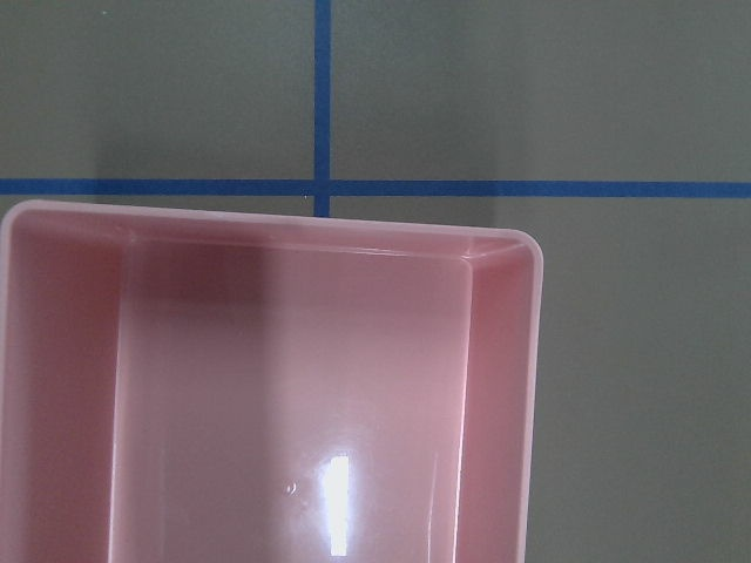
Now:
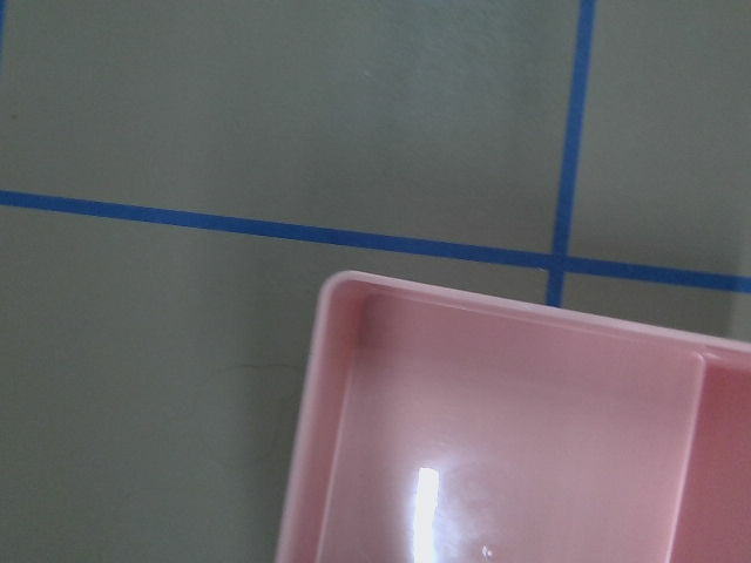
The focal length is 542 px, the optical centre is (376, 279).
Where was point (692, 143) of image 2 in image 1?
[439, 52]
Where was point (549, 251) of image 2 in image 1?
[312, 177]
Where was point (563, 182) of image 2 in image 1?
[317, 104]
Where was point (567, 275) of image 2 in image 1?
[332, 199]
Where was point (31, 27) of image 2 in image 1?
out of view
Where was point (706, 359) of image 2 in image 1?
[472, 263]
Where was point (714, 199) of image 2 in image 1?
[465, 107]
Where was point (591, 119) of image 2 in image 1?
[337, 37]
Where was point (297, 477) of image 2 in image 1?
[1, 427]
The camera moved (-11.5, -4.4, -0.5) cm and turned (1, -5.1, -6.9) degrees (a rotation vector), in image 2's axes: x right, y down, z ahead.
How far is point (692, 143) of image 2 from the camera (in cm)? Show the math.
In image 1: (439, 52)
Lens distortion: small
Corrected for the turn = (439, 52) rotated by (-1, 5.1, 6.9) degrees = (515, 72)
Disparity in x = 515 - 692 = -177 px
Pixels from centre = 515 - 376 = 139 px
Depth = (focal length × move right - pixels from centre × move ahead) / disparity = (542 × (-11.5) - 139 × (-0.5)) / (-177) = (-6233 - (-69.5)) / (-177) = -6163.5 / (-177) = 34.8 cm
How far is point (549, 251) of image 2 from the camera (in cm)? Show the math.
In image 1: (312, 177)
Lens distortion: small
Corrected for the turn = (312, 177) rotated by (-1, 5.1, 6.9) degrees = (373, 183)
Disparity in x = 373 - 549 = -176 px
Pixels from centre = 373 - 376 = -3 px
Depth = (focal length × move right - pixels from centre × move ahead) / disparity = (542 × (-11.5) - (-3) × (-0.5)) / (-176) = (-6233 - 1.5) / (-176) = -6234.5 / (-176) = 35.4 cm
